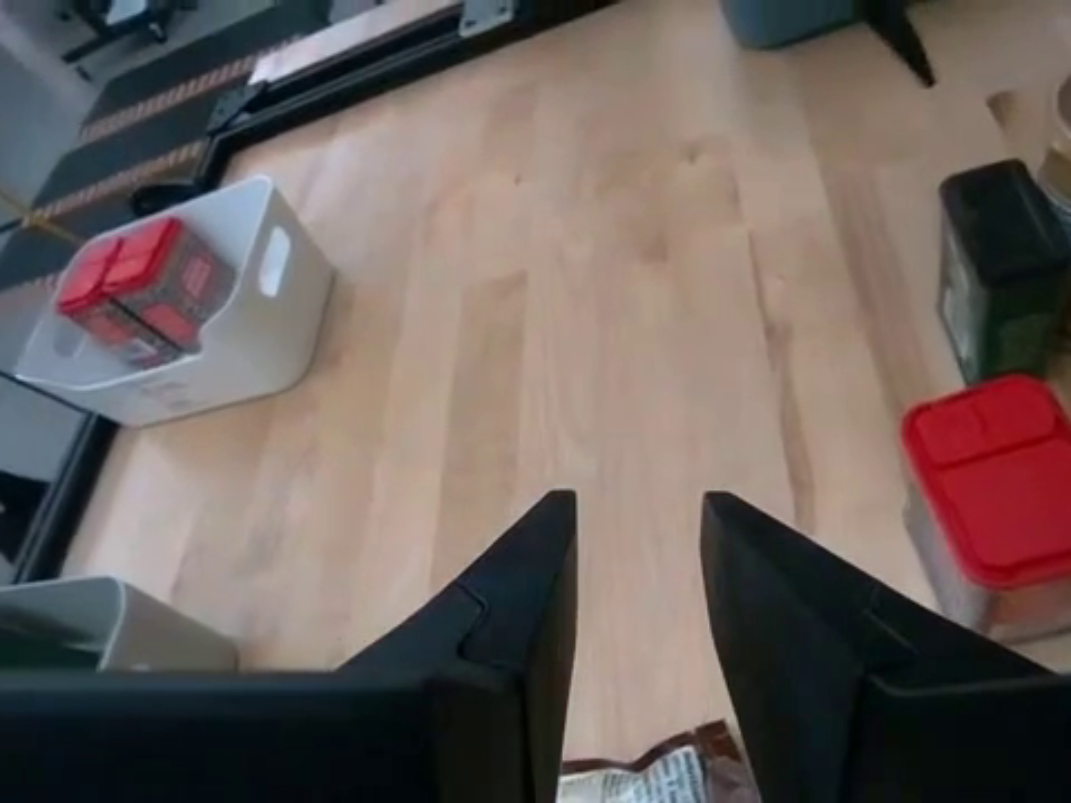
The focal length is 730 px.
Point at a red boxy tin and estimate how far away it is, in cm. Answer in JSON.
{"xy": [1020, 525], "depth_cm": 21.0}
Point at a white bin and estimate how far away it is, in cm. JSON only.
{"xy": [253, 360], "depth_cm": 47.5}
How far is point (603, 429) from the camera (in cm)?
38.7
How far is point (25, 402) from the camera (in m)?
2.322
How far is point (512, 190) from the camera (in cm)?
52.7
